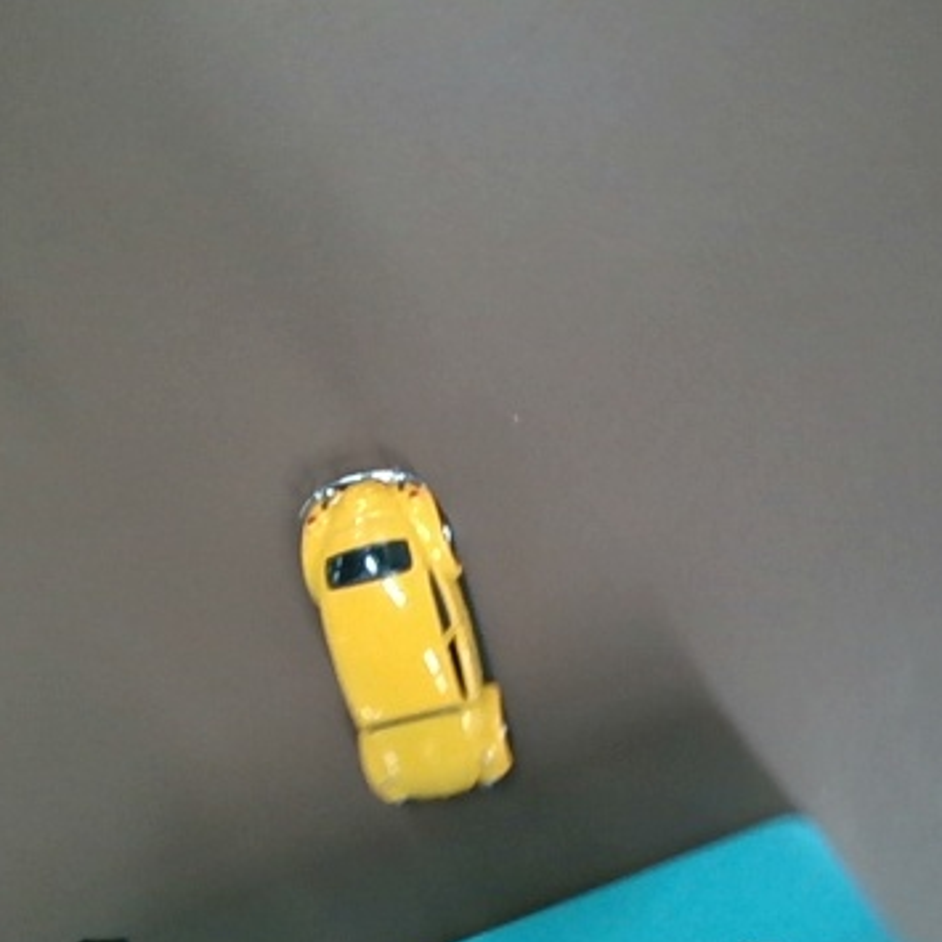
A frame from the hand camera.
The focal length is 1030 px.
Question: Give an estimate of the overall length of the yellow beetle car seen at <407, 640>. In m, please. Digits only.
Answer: 0.110

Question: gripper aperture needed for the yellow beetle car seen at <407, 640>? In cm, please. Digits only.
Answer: 4.7

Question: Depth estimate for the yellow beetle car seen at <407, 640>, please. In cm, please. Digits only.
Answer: 31.0

